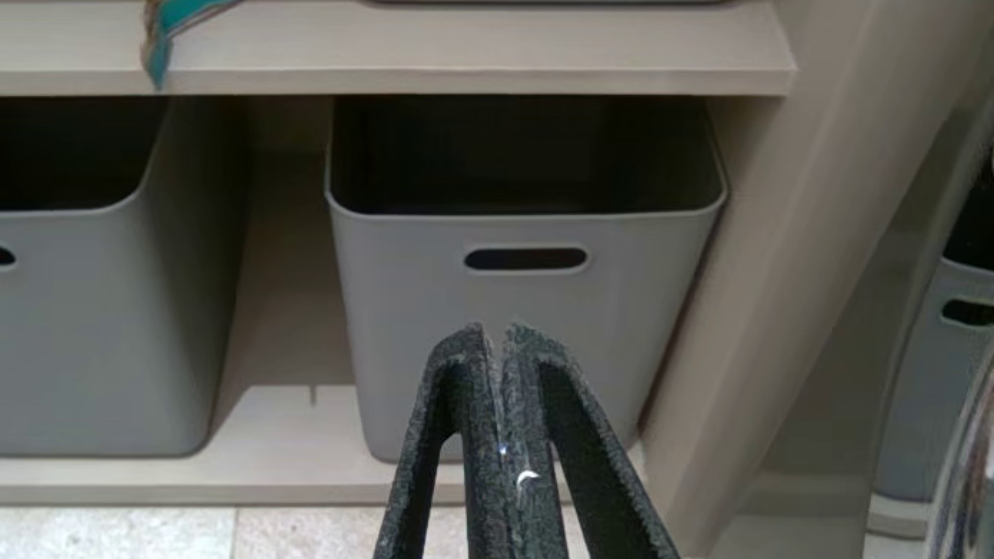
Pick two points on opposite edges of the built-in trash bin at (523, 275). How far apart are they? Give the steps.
Real size ≈ 23.5 cm
Edges: (341, 279), (692, 272)
Size in the image = √((692 − 341)² + (279 − 272)²) = 351 px
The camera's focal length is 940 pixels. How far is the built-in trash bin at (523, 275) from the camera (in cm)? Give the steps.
Distance = focal length × real size ÷ size in the image = 940 × 23.5 ÷ 351 = 62.9 cm
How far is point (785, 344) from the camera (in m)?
0.581
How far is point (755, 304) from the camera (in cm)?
56.3
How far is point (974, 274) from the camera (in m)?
0.334
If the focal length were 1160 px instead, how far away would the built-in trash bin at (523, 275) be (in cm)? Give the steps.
Distance = focal length × real size ÷ size in the image = 1160 × 23.5 ÷ 351 = 77.7 cm
